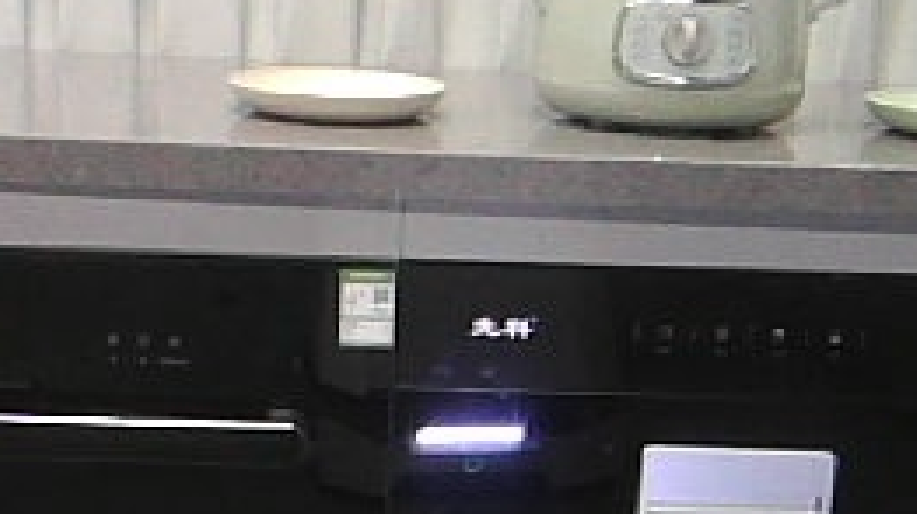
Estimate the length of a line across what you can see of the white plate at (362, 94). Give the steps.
Physical size ~ 17.9 cm
Opposite edges: (236, 94), (442, 94)
Size in the image = 442 - 236 = 206 px
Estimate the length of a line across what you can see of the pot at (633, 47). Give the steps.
Physical size ~ 22.9 cm
Opposite edges: (538, 45), (804, 53)
Size in the image = sqrt((804 - 538)**2 + (53 - 45)**2) = 266 px
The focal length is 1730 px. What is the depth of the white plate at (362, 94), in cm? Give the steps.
Depth = focal length * physical size / size in the image = 1730 * 17.9 / 206 = 150.3 cm
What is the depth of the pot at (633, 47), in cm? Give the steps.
Depth = focal length * physical size / size in the image = 1730 * 22.9 / 266 = 148.9 cm
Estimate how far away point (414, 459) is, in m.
1.44
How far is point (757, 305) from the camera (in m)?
1.42
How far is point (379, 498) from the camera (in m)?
1.45
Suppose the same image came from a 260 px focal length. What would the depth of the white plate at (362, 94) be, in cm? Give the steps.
Depth = focal length * physical size / size in the image = 260 * 17.9 / 206 = 22.6 cm
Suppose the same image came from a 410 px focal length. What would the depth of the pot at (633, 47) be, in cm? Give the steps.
Depth = focal length * physical size / size in the image = 410 * 22.9 / 266 = 35.3 cm
